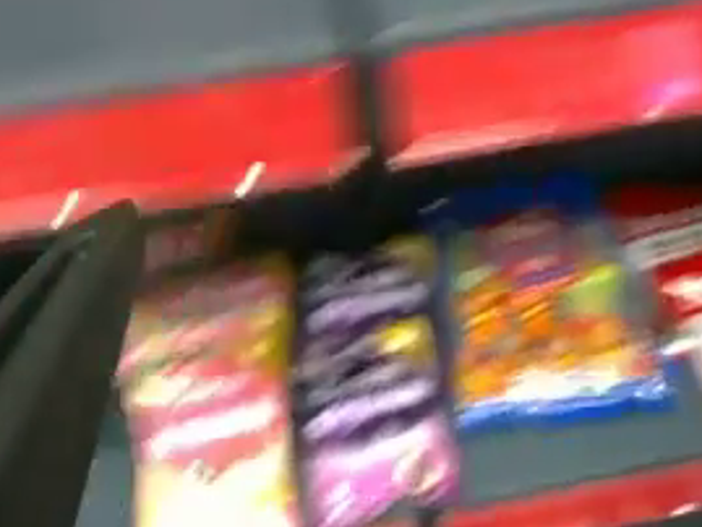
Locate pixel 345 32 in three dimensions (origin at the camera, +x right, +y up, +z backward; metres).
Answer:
(-0.001, 0.086, -0.321)

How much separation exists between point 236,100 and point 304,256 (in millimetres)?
473

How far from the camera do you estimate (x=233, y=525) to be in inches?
24.75

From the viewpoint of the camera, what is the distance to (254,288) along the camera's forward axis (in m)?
0.76

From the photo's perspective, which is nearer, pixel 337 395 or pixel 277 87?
pixel 277 87

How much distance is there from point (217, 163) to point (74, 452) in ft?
0.76

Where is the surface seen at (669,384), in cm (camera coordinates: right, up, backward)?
(25.4, -9.7, -65.4)

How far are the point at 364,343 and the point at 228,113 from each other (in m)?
0.41

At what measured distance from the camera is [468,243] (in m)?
0.73

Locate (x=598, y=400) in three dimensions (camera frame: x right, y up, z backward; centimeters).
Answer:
(18.9, -10.5, -63.0)

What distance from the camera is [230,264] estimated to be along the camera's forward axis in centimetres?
78.6

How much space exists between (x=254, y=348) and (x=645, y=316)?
1.047 ft

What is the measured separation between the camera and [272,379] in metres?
0.67

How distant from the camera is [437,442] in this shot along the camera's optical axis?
640 mm

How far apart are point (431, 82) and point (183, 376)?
0.43 m

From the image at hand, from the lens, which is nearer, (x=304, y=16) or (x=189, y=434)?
(x=304, y=16)

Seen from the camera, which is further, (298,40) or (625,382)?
(625,382)

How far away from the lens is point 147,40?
1.093ft

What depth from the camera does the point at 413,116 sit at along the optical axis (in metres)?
0.32

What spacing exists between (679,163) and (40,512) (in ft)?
2.62

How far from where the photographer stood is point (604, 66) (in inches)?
12.19
